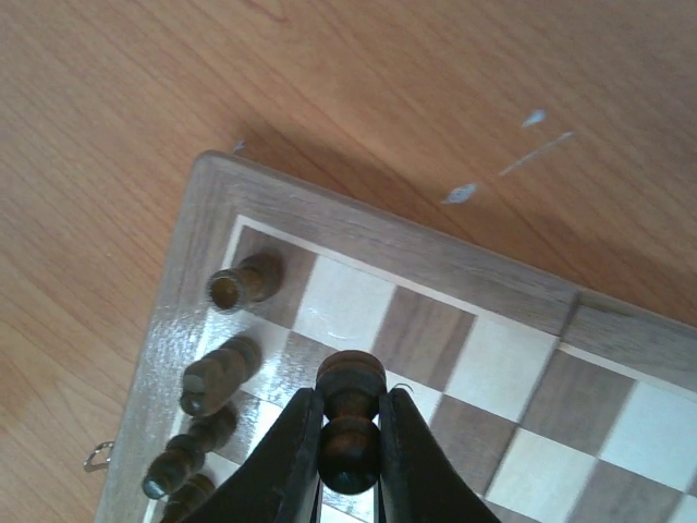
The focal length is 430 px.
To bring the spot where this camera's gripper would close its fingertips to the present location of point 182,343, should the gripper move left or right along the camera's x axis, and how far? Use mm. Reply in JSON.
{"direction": "left", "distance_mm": 66}

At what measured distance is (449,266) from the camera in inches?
5.72

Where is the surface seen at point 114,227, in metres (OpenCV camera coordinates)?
(-0.106, -0.015, 0.192)

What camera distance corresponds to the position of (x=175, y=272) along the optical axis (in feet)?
0.535

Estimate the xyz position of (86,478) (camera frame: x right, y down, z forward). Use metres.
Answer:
(-0.132, 0.109, 0.212)

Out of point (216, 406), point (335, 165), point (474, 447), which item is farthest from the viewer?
point (335, 165)

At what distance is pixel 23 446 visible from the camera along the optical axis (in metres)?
0.215

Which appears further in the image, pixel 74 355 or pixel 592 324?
pixel 74 355

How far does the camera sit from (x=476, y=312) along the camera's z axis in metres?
0.146

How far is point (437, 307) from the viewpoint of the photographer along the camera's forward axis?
0.148 m

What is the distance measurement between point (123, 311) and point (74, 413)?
61 millimetres

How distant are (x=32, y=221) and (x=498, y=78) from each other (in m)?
0.214

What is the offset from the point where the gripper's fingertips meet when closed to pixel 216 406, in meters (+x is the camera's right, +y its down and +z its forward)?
(-0.042, 0.012, 0.037)

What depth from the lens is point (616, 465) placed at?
0.475 feet

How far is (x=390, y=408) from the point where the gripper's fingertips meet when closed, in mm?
19

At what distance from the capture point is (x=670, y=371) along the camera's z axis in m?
0.138

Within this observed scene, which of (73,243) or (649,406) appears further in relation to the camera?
(73,243)

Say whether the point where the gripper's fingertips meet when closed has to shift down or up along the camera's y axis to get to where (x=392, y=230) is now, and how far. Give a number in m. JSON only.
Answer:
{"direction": "up", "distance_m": 0.044}

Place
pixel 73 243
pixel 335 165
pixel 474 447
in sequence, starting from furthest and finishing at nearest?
pixel 73 243 > pixel 335 165 > pixel 474 447

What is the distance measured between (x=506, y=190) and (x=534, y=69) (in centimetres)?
4.5

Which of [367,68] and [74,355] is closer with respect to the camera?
[367,68]

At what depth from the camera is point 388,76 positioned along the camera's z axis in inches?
6.50

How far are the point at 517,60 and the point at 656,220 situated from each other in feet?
0.258

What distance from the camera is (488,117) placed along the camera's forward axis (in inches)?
6.35

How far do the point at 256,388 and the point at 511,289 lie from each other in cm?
10.0

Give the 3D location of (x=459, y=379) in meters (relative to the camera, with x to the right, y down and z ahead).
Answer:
(0.039, 0.042, 0.150)

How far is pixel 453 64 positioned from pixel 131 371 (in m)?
0.194
